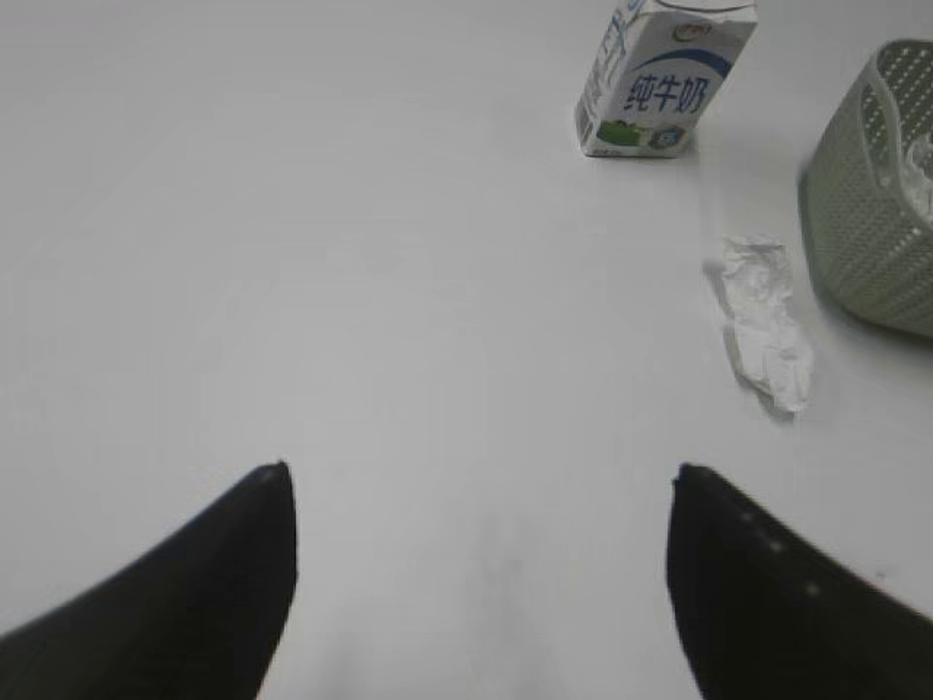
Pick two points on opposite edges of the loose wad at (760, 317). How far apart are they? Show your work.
True span ≈ 9.7 cm
Edge pixels: (742, 242), (785, 413)
Span in the image = sqrt((785 - 742)^2 + (413 - 242)^2) = 176 px
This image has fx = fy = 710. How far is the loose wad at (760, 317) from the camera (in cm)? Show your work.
Depth = focal length * true span / span in the image = 710 * 9.7 / 176 = 39.1 cm
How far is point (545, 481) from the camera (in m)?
0.35
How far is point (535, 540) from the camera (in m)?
0.34
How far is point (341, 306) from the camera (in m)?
0.38
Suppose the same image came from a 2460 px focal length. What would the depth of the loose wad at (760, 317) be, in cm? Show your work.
Depth = focal length * true span / span in the image = 2460 * 9.7 / 176 = 135.6 cm
